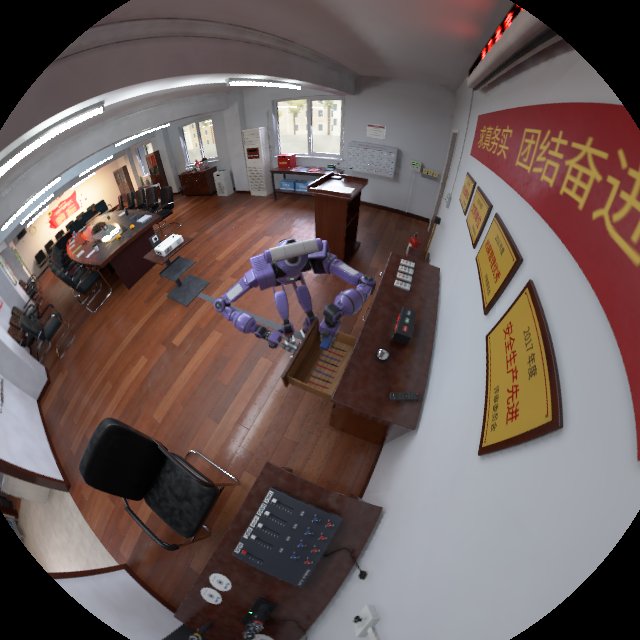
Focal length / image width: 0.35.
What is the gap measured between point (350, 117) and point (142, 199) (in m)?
5.391

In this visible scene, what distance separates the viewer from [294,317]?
2.458m

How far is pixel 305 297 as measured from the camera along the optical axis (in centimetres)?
182.1

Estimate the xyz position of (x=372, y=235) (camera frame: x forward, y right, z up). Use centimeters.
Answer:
(355.2, 89.1, 143.4)

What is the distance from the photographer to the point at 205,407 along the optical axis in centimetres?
180.0

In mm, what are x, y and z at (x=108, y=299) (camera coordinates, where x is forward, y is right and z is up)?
(2747, -3804, 369)

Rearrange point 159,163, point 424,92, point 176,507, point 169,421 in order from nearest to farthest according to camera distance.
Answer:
1. point 176,507
2. point 169,421
3. point 424,92
4. point 159,163

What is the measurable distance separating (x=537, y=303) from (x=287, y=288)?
2584mm

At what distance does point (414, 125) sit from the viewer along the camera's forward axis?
8.697 ft

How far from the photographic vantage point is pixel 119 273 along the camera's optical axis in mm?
2576

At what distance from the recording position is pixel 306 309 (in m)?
1.827

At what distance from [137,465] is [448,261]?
2.681m

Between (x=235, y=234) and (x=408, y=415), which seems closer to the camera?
(x=408, y=415)

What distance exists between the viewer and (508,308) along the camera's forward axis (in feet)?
1.636

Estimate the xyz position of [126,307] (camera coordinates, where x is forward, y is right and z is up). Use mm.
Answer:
(2608, -3052, 197)

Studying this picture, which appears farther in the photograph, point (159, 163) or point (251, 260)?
point (159, 163)

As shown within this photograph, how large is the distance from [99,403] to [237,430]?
1988 mm

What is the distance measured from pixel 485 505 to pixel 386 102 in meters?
4.860

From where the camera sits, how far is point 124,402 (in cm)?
172.1

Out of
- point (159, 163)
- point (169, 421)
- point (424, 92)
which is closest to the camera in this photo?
point (169, 421)

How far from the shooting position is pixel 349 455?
1576 mm

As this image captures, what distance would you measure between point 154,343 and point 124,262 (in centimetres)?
174.6
